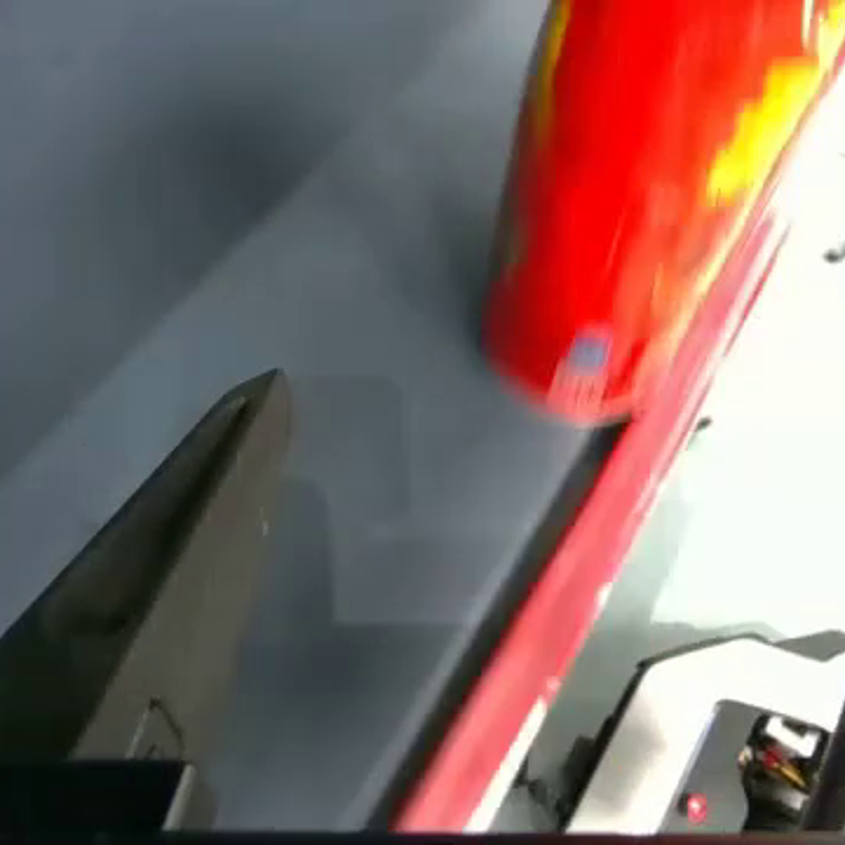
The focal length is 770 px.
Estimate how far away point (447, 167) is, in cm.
28.6
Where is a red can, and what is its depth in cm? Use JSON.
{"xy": [674, 80], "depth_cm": 14.3}
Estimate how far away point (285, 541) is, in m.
0.223
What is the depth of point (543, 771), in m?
1.047
